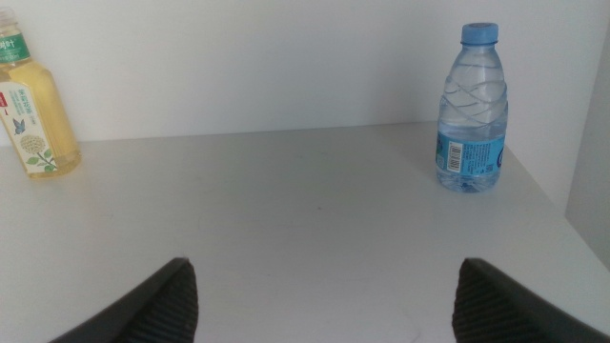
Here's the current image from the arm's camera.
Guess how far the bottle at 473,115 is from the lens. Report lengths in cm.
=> 40.5cm
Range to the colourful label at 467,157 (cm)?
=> 41.8cm
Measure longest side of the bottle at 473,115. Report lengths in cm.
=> 16.5cm
